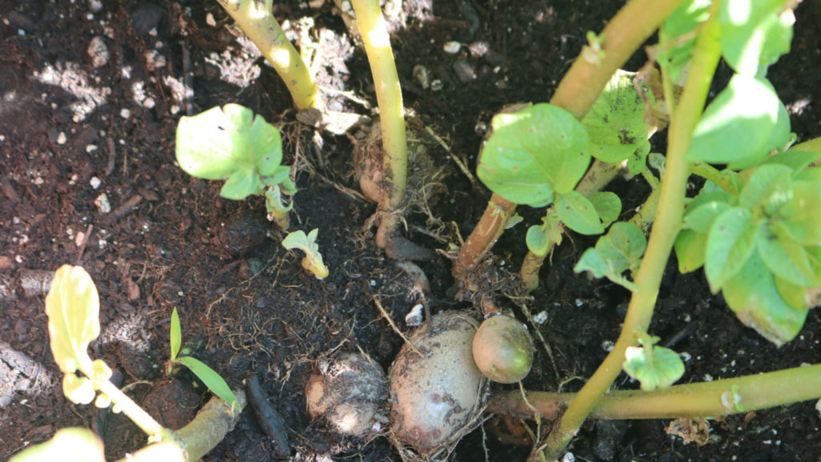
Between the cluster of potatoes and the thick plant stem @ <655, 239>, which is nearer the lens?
thick plant stem
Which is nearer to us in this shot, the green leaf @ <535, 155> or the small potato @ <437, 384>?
green leaf
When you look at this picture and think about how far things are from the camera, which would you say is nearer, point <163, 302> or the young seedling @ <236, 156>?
young seedling @ <236, 156>
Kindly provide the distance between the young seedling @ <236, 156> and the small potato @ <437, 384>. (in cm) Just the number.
14.7
